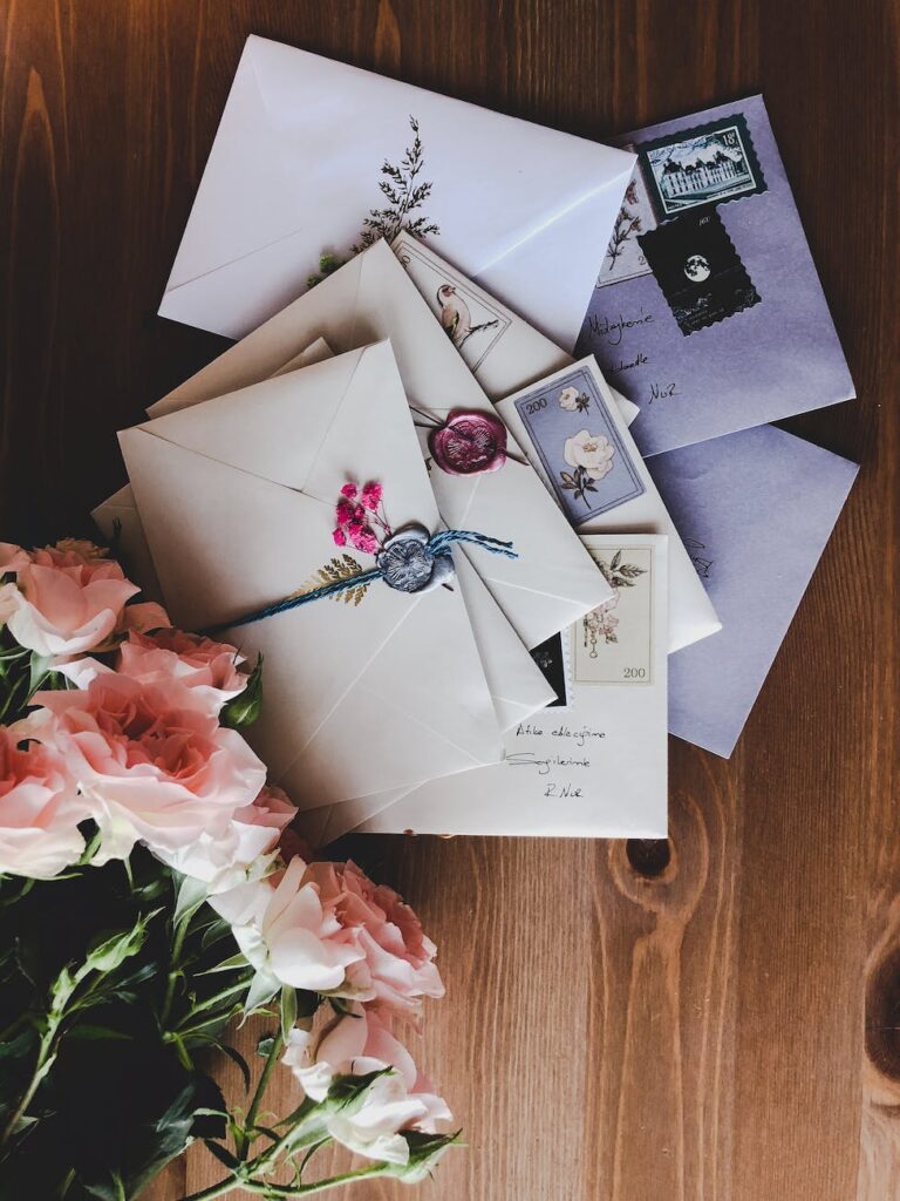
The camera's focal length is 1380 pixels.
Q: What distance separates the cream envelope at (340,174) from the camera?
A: ~0.537 m
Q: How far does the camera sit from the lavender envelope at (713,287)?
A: ~0.547 m
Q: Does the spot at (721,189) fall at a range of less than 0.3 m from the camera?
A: Nope
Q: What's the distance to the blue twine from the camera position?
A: ~0.518 m
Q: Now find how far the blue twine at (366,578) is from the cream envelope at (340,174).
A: ~0.159 m
